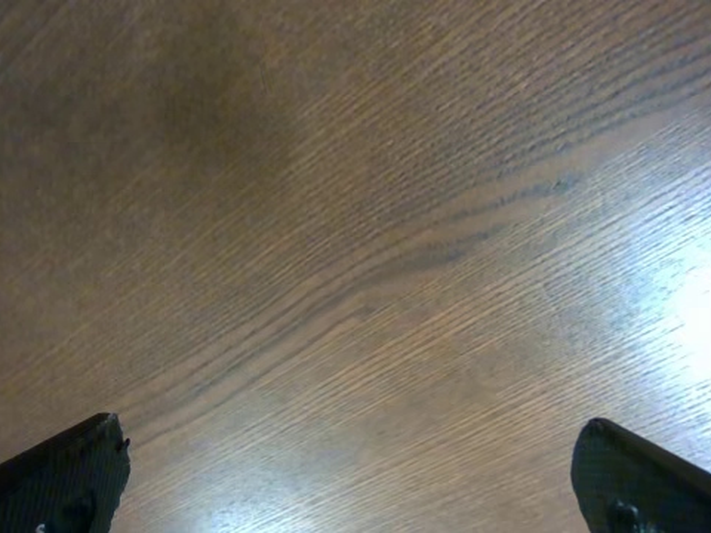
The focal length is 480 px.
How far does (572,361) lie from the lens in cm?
20.4

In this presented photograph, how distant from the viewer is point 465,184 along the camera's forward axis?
188 mm

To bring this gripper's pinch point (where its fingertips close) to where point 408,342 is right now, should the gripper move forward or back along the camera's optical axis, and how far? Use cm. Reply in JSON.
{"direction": "forward", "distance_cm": 11.6}

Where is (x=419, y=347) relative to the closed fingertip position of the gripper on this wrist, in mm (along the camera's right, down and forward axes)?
(29, 1, 115)

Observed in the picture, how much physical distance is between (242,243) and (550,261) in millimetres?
127

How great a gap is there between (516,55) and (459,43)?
0.021 metres

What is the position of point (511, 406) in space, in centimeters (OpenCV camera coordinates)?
(6.9, 6.2, 21.4)

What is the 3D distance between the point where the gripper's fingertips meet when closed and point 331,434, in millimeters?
143

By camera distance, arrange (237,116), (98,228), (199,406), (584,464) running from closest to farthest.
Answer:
1. (584,464)
2. (237,116)
3. (98,228)
4. (199,406)

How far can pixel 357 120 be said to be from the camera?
0.185 metres

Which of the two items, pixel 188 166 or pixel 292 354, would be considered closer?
pixel 188 166

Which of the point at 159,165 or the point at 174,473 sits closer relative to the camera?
the point at 159,165

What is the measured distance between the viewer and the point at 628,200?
0.182 metres

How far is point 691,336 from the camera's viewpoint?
0.195m

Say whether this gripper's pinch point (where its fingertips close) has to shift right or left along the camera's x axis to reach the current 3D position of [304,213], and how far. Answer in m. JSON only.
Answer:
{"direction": "left", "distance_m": 0.020}

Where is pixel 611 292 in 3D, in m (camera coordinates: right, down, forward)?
(0.103, 0.010, 0.194)

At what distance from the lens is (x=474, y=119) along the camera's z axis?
0.180 m

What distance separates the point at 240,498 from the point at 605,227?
0.709ft

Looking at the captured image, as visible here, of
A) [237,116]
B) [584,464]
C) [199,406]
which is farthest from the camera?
[199,406]

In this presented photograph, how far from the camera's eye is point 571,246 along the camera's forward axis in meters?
0.190

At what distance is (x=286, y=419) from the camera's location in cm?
23.0

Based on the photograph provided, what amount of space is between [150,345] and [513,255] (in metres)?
0.170

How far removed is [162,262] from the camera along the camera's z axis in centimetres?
21.3

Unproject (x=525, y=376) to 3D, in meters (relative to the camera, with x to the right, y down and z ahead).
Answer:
(0.073, 0.048, 0.209)

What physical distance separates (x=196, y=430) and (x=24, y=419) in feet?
0.317

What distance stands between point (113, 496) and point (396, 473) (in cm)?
16.6
